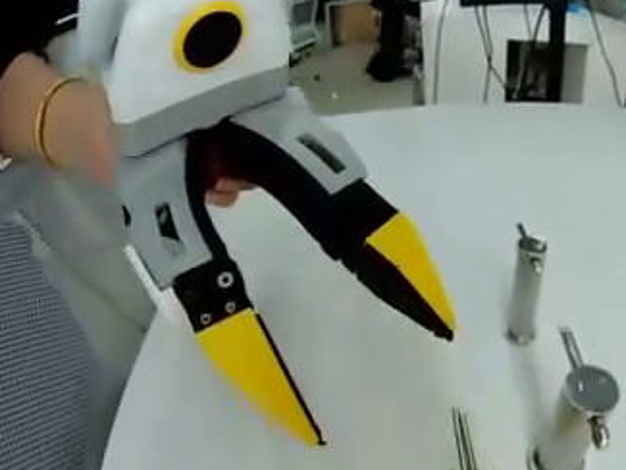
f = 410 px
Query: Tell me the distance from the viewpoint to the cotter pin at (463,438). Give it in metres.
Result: I'd say 0.157m.
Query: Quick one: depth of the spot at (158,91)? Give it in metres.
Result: I'd estimate 0.135m.
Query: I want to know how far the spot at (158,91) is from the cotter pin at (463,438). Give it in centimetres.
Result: About 18.9cm, straight-line.
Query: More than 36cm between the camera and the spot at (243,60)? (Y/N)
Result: N.
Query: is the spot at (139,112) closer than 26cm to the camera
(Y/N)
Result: Y.
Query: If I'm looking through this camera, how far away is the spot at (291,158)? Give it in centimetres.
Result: Maybe 16.3cm.
